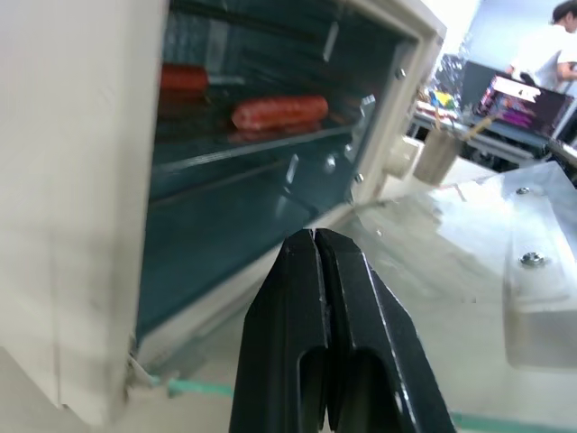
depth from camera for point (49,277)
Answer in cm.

11.3 centimeters.

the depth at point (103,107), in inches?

3.3 inches.

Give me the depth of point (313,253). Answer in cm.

7.8 centimeters.

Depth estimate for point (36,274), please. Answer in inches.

4.6 inches.

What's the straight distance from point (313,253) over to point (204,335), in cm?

14.3 centimeters.

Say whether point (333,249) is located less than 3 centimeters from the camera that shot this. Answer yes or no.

No.

